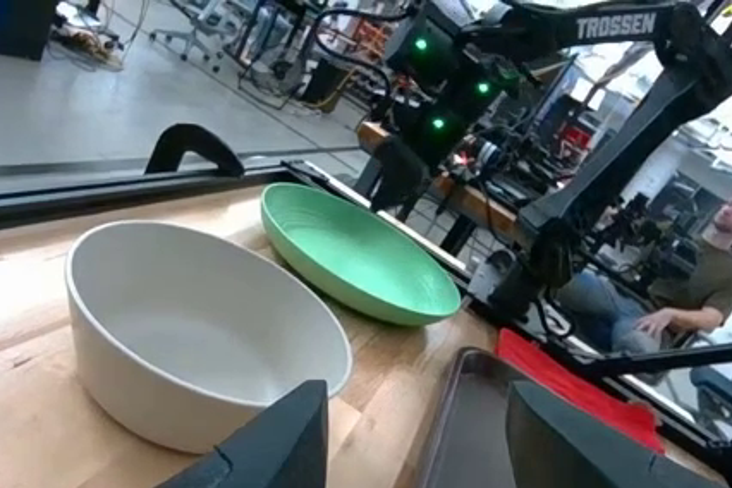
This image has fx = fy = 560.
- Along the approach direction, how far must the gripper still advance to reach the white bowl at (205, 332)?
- Roughly 0.269 m
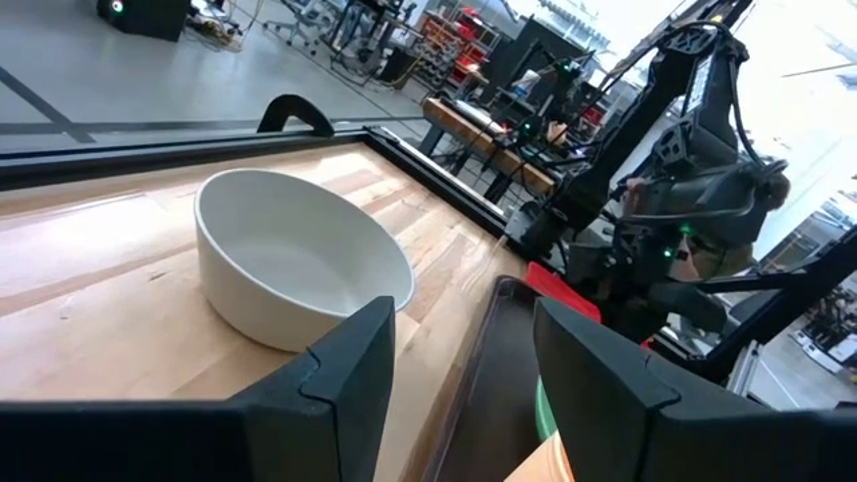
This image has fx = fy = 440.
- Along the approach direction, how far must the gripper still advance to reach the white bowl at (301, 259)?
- Roughly 0.268 m
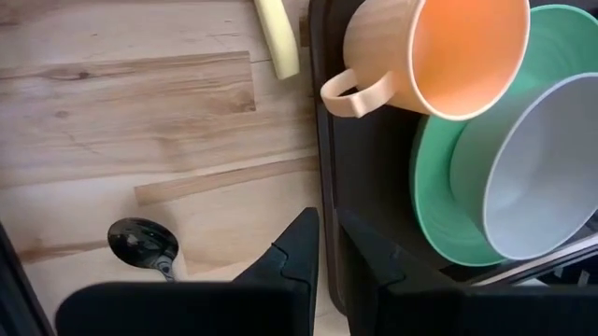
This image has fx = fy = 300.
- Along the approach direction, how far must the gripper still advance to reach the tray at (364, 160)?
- Roughly 0.168 m
